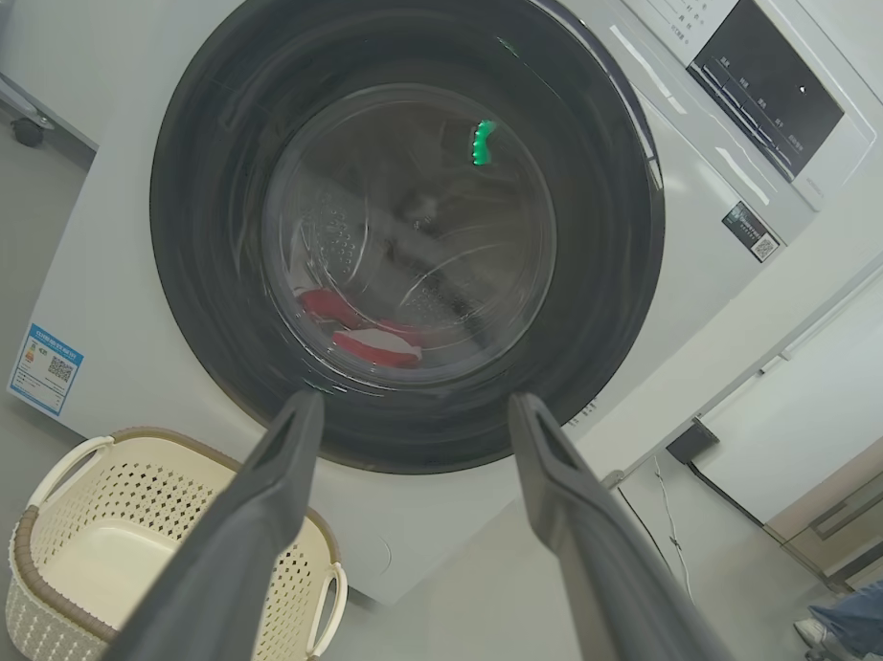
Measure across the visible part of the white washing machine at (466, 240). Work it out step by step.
True size ≈ 57.3 cm
Edge pixels: (146, 60), (670, 355)
Size in pixels = √((670 − 146)² + (355 − 60)²) = 601 px
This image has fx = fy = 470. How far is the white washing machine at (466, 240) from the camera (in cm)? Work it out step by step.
Depth = focal length × true size ÷ size in pixels = 470 × 57.3 ÷ 601 = 44.8 cm
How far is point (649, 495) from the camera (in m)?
2.198
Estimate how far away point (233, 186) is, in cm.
42.7
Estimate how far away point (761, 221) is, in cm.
43.5
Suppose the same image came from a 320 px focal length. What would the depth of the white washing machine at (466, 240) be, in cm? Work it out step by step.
Depth = focal length × true size ÷ size in pixels = 320 × 57.3 ÷ 601 = 30.5 cm
